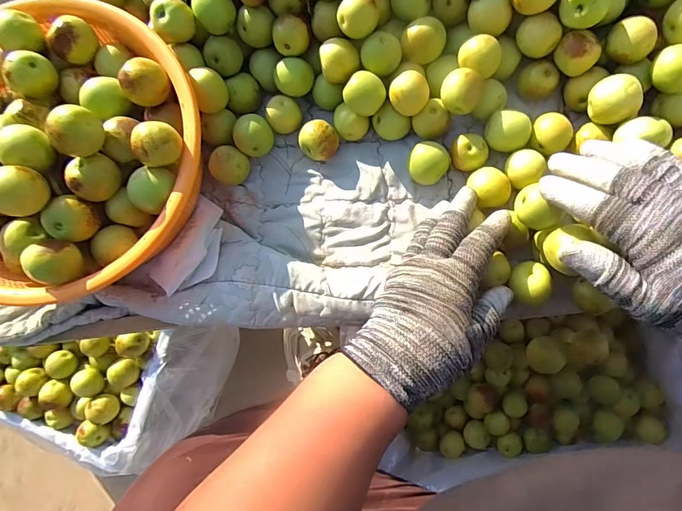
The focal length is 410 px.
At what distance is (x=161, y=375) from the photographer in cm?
59.9

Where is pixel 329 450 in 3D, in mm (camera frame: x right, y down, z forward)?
(-6, 118, 248)

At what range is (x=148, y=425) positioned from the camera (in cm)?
60.6

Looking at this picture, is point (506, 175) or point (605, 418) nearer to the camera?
point (506, 175)

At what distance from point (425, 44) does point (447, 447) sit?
0.519 meters

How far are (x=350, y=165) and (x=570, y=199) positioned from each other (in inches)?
8.02

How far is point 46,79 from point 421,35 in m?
0.328

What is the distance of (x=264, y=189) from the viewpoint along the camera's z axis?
1.392 feet

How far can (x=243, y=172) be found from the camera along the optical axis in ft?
1.345

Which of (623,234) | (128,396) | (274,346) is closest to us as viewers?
(623,234)

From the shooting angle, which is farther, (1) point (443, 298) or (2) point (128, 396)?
(2) point (128, 396)

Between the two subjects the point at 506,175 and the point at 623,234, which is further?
the point at 506,175

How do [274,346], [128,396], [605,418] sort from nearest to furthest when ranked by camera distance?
1. [605,418]
2. [128,396]
3. [274,346]

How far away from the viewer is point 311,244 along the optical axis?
400 mm

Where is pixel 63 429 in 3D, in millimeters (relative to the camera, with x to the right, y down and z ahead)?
(-409, 259, 641)

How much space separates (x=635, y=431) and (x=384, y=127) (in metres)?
0.538

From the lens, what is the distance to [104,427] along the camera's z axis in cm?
61.2

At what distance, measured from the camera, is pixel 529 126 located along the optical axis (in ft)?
1.140

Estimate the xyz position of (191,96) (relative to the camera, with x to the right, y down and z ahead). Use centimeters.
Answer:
(-12.7, -13.7, 36.4)

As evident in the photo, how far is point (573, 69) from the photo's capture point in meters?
0.334

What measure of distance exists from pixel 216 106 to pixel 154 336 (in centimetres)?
36.6

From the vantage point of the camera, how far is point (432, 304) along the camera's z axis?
282mm

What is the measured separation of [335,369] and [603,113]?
29.6 cm
